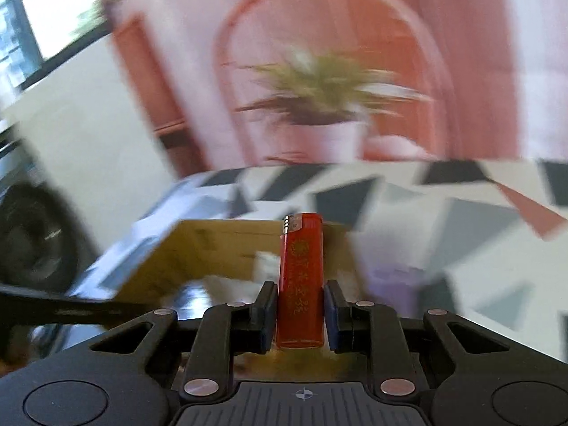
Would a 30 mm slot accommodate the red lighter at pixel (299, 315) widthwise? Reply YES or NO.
YES.
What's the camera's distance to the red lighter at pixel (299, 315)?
Approx. 4.8 in.
